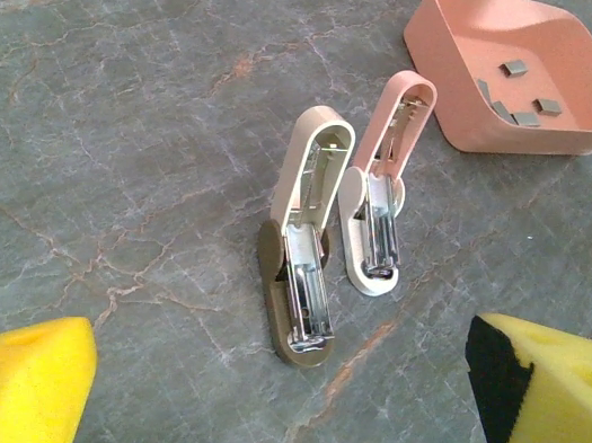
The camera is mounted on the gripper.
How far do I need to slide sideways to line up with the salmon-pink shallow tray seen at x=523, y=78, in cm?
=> right: 21.4 centimetres
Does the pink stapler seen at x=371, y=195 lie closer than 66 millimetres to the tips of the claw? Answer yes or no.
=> no
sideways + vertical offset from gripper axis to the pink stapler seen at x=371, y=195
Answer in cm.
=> right: 4.8 centimetres and down: 3.9 centimetres
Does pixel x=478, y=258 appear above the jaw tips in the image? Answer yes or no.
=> yes
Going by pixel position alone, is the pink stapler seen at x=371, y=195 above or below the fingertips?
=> above
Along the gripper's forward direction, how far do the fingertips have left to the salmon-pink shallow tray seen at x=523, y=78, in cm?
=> 32.2 centimetres
